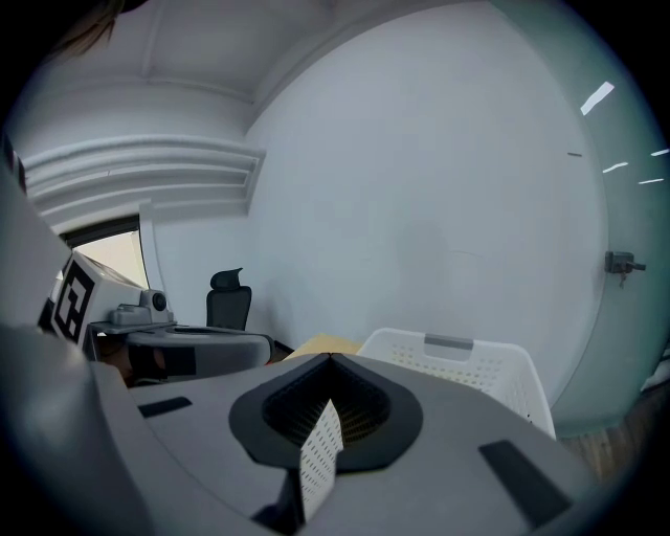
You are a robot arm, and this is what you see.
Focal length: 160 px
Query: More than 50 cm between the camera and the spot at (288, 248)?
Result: Yes.
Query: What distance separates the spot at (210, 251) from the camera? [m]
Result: 1.276 m.
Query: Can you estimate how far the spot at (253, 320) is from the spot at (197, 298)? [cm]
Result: 63.8 cm.
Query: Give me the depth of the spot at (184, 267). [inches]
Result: 43.2 in.
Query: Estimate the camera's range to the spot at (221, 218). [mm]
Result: 1326 mm.
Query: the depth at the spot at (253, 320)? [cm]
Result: 162.0 cm.
